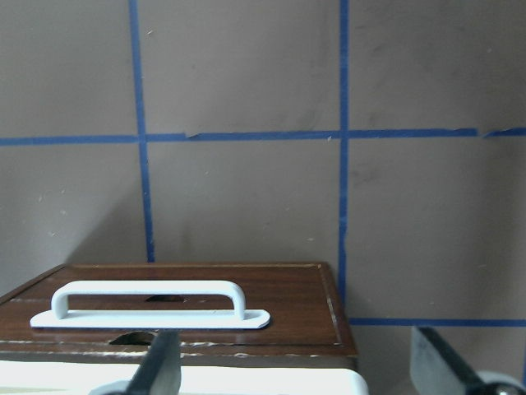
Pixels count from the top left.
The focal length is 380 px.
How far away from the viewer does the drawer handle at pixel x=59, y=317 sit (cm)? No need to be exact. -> 33
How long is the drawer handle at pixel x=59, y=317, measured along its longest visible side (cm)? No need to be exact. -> 17
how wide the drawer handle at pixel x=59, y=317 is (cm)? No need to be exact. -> 4
